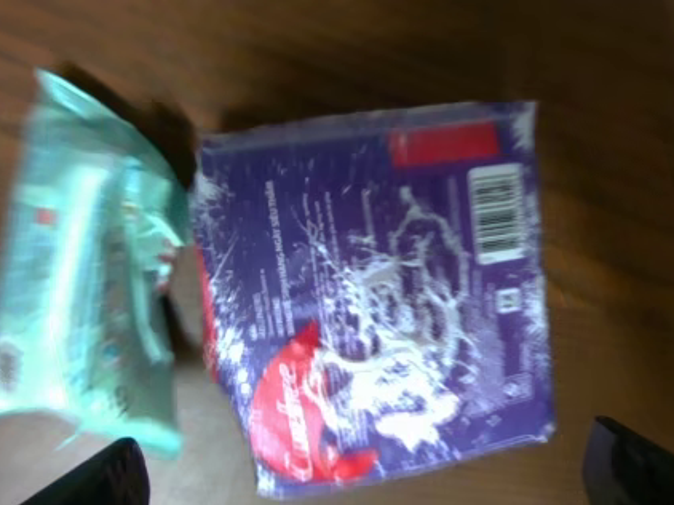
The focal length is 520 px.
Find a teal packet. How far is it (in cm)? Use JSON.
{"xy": [77, 350], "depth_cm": 17.6}
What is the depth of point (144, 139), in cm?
19.6
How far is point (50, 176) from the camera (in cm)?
18.3
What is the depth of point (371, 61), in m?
0.22
